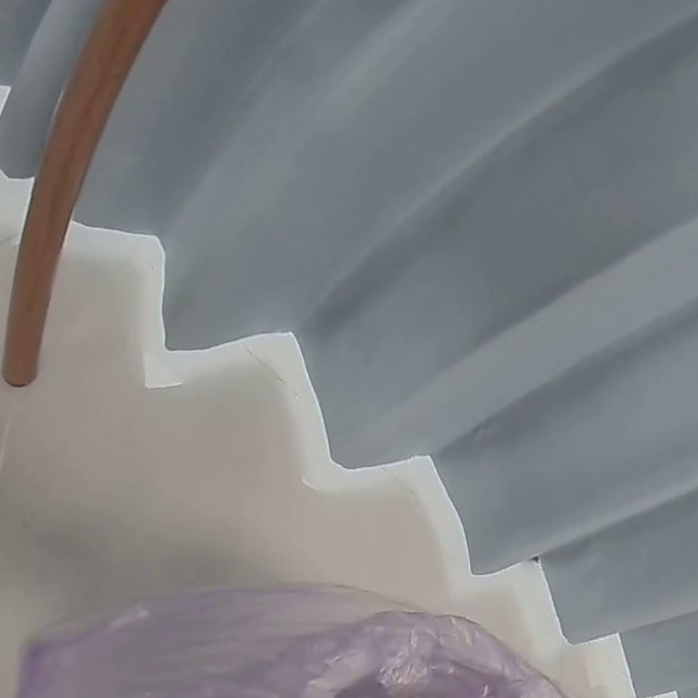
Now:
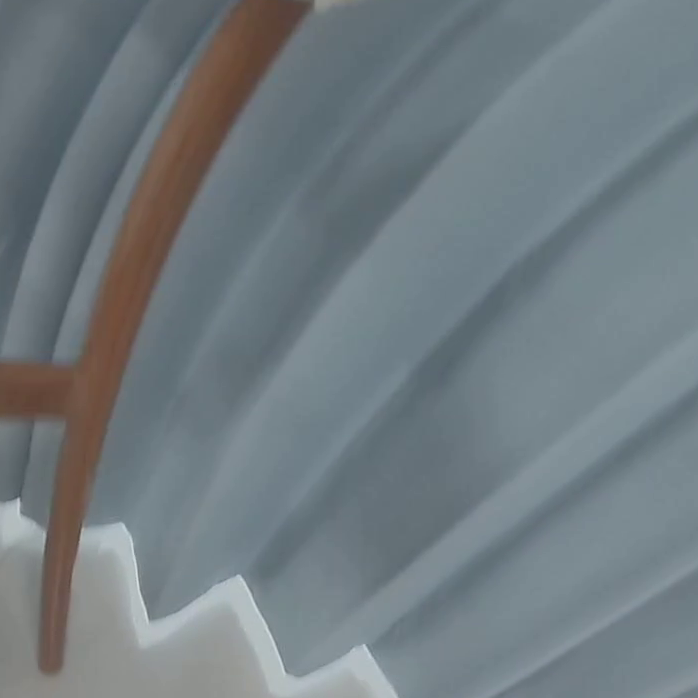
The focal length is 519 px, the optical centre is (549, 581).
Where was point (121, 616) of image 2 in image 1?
[130, 344]
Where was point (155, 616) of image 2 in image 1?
[173, 347]
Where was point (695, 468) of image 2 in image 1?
out of view
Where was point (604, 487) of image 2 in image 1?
out of view
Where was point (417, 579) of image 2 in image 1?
[556, 330]
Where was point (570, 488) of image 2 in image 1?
out of view
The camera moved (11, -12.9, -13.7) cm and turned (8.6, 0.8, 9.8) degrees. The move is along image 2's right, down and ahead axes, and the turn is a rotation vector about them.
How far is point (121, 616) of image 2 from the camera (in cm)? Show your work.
Match in image 1: (130, 344)
Lens distortion: too large to triangulate
Estimated depth ≈ 50.9 cm
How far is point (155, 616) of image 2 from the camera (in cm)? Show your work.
Match in image 1: (173, 347)
Lens distortion: too large to triangulate
Estimated depth ≈ 51.2 cm
